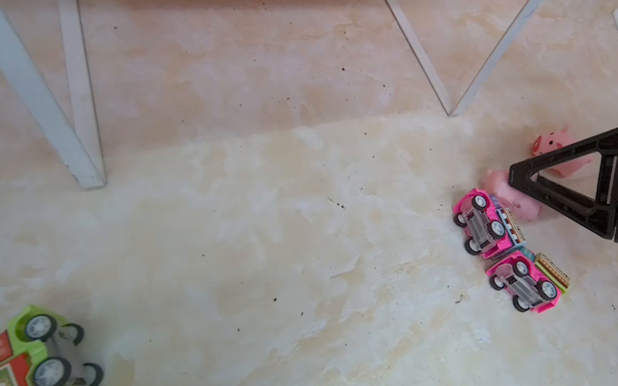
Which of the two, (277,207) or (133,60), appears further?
(133,60)

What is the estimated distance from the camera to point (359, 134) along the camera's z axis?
11.71 inches

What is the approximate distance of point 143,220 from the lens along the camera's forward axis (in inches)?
9.44

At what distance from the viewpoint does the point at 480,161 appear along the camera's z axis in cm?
30.1

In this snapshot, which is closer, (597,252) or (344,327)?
(344,327)

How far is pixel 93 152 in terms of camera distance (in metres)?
0.257

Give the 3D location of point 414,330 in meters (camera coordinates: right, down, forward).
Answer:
(0.071, 0.086, 0.221)

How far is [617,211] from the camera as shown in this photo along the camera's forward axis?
18.3 centimetres

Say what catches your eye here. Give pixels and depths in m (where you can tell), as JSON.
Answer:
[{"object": "loose pig", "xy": [554, 144]}, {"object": "overturned green truck", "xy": [31, 370], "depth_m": 0.170}, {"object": "marble tabletop", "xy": [307, 309], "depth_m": 0.222}]

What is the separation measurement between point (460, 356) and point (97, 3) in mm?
366

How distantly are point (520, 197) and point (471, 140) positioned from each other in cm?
7.6

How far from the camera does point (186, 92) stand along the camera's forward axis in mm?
294

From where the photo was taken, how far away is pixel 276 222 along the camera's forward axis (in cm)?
24.9

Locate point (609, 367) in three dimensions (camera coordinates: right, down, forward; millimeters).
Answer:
(224, 121, 221)

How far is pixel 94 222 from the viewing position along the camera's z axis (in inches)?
9.28

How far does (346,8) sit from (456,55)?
121 mm

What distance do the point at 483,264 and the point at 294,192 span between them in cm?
15.1

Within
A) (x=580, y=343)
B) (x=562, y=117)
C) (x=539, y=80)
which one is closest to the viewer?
(x=580, y=343)
